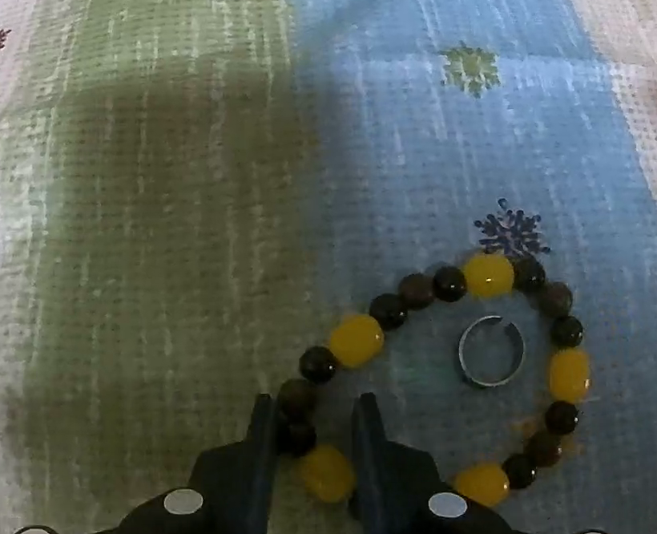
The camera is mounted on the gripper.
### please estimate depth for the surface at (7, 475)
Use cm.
Around 10.5 centimeters

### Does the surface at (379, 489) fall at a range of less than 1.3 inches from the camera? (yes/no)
No

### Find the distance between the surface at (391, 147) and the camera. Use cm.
Around 14.2 centimeters

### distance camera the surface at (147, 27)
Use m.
Around 0.156 meters

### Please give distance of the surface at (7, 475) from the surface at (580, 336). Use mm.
Around 164 millimeters

